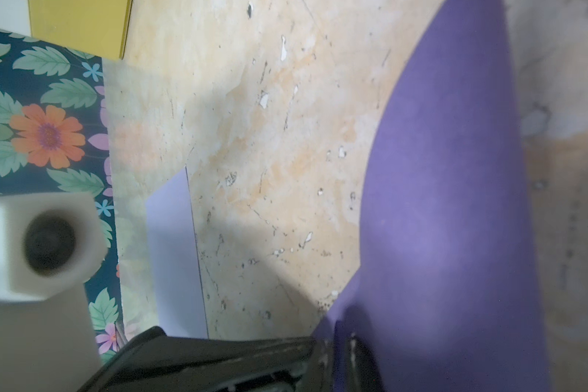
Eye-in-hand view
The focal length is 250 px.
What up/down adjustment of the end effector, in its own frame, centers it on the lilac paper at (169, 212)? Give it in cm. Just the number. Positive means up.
-2.1
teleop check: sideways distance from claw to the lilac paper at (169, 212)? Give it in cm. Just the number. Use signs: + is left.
+15.9
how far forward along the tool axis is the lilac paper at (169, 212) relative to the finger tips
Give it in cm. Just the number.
15.0
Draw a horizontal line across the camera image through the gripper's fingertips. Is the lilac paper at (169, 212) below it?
no
